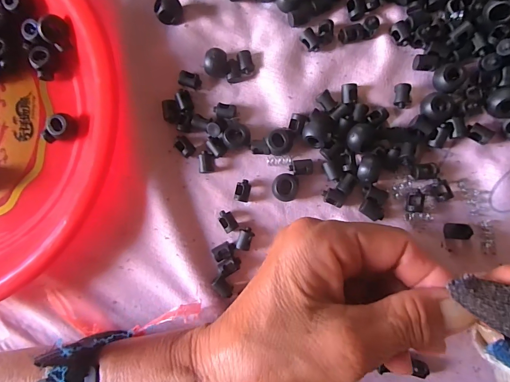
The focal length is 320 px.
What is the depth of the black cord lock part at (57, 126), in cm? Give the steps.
Endpoints: (42, 130), (77, 130)
Real span ≈ 2.4 cm
Span in pixels = 77 − 42 = 35 px
Depth = focal length × real span / span in pixels = 320 × 2.4 / 35 = 21.9 cm
